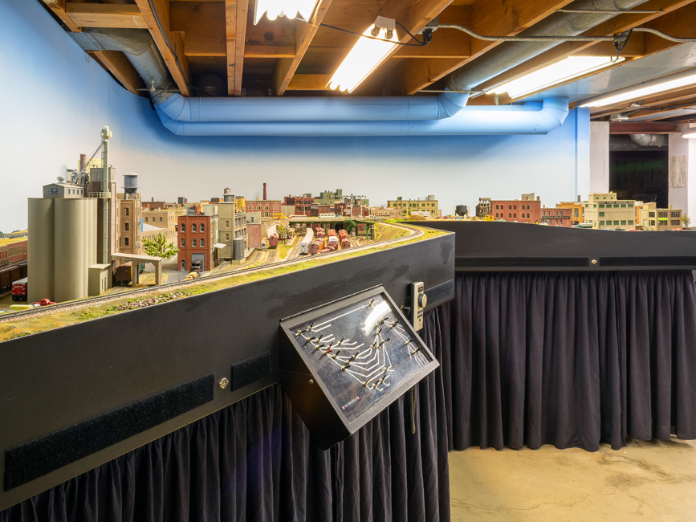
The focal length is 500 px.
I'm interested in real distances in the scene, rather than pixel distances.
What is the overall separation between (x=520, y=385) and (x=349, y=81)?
354 cm

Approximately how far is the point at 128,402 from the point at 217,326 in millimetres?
204

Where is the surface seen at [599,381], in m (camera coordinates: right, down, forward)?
(1.45, 0.70, 2.91)

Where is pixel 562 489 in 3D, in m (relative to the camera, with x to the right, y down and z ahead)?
(1.10, 1.18, 2.59)

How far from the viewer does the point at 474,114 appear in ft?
23.0

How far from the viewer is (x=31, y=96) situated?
10.9 ft

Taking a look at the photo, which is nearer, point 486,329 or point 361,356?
point 361,356

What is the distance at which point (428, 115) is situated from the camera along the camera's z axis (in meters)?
6.52

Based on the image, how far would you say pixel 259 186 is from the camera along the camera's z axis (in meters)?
7.46

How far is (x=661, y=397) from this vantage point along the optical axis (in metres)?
2.97

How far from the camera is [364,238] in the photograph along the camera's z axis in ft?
10.6

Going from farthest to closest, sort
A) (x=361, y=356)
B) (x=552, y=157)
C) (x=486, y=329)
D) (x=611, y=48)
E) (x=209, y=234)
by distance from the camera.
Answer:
(x=552, y=157)
(x=611, y=48)
(x=486, y=329)
(x=209, y=234)
(x=361, y=356)

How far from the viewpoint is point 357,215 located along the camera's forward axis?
14.6ft

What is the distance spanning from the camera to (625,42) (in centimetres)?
402

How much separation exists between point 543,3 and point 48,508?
12.1 feet

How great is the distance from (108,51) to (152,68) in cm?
40

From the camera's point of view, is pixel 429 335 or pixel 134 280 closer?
pixel 134 280

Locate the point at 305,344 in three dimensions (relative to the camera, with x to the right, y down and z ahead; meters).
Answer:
(-0.09, 0.18, 1.05)

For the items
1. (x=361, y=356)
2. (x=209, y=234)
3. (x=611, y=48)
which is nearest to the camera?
(x=361, y=356)

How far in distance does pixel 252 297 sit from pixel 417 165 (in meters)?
7.16

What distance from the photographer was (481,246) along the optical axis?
110 inches

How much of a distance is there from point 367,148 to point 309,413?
22.9 ft

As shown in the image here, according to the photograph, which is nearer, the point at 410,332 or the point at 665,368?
the point at 410,332
